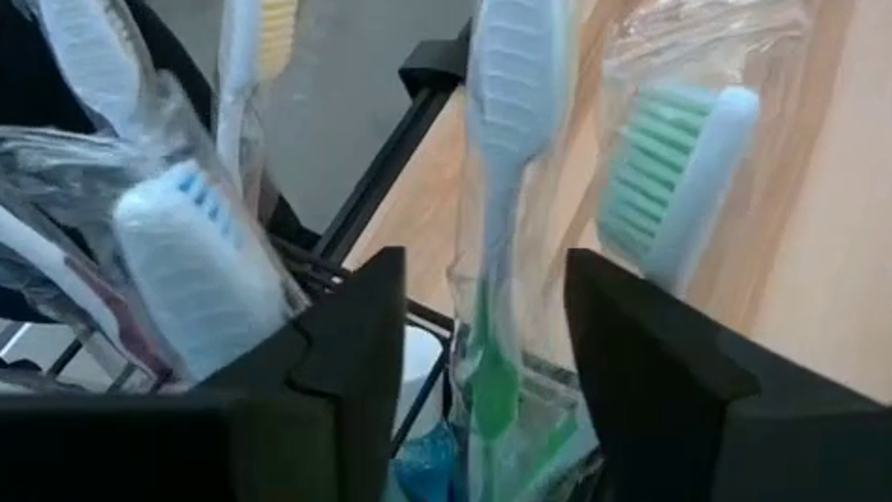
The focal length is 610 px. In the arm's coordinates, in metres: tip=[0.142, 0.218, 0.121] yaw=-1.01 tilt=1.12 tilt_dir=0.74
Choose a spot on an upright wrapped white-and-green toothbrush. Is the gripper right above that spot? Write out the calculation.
Upright wrapped white-and-green toothbrush: at (517, 74)
Going straight down, the gripper lands at: (603, 478)
Error right in the image ≈ 0.014 m, ignoring height (the point only appears left of the landing spot because of the viewpoint)
Error up in the image ≈ 0.015 m
Image right, in the arm's axes = (cos(yaw), sin(yaw)) = (cos(-1.01), sin(-1.01)) = (0.532, -0.847)
Image up, in the arm's axes = (-sin(yaw), cos(yaw)) = (0.847, 0.532)
Move = error right * image right + error up * image up = 0.014 * (0.532, -0.847) + 0.015 * (0.847, 0.532) = (0.020, -0.004) m
Target = tip + move = (0.142, 0.218) + (0.020, -0.004) = (0.162, 0.214) m
Distance to move = sqrt(0.020^2 + (-0.004)^2) = 0.02040 m
Lined up (within 0.02 m)? 0.02040 >= 0.02, so no
